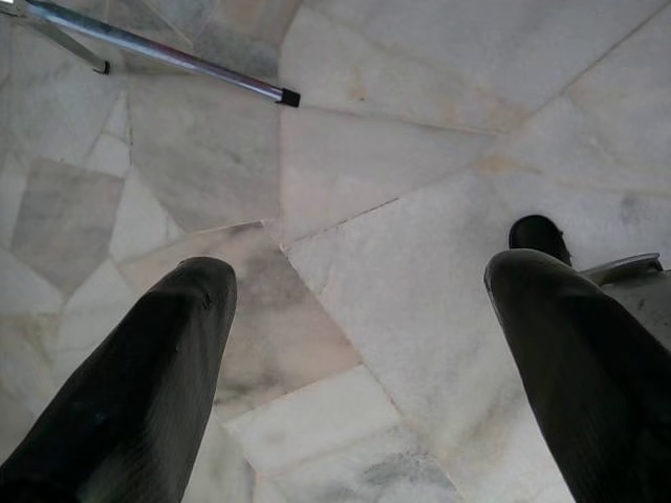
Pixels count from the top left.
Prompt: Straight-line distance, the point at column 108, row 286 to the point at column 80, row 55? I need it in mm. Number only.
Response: 418

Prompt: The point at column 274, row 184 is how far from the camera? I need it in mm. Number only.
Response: 697

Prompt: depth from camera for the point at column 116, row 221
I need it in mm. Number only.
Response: 815

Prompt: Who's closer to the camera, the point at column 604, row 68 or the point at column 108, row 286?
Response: point at column 604, row 68

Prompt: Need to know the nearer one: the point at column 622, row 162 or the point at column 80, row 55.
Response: point at column 622, row 162

